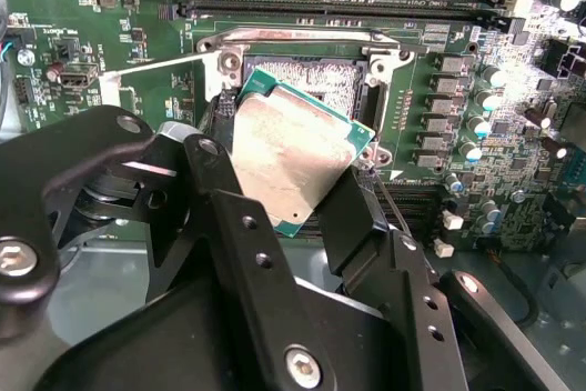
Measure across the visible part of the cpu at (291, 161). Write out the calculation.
True span ≈ 4.0 cm
Edge pixels: (233, 129), (333, 185)
Apparent span = √((333 − 233)² + (185 − 129)²) = 115 px
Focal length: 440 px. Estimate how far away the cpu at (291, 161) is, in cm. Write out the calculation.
Depth = focal length × true span / apparent span = 440 × 4.0 / 115 = 15.3 cm
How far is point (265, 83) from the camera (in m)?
0.147
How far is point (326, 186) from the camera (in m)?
0.155
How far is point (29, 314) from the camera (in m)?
0.062
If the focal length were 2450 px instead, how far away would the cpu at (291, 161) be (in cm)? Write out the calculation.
Depth = focal length × true span / apparent span = 2450 × 4.0 / 115 = 85.2 cm
